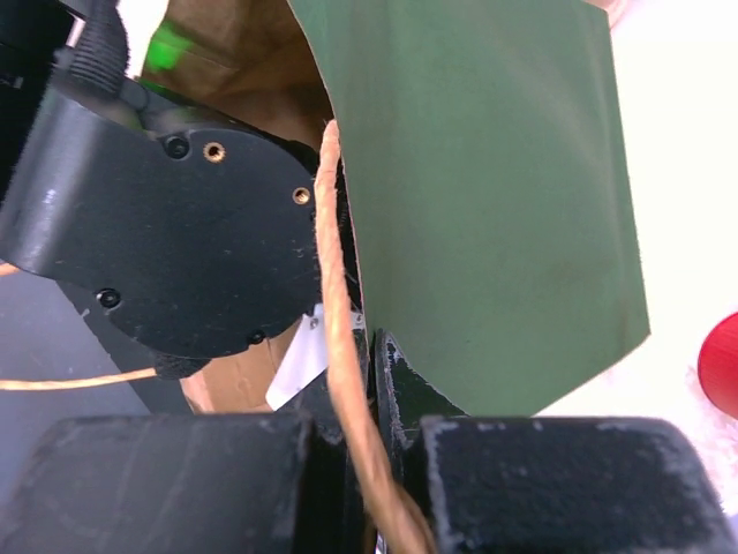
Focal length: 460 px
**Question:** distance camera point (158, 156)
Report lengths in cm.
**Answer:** 9.3 cm

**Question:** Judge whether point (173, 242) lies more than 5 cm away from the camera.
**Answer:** yes

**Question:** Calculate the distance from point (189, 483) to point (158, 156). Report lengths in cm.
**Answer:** 8.1 cm

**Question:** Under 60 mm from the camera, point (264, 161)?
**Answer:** no

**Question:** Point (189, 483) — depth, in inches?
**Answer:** 1.2 in

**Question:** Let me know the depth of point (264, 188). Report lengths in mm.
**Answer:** 105 mm

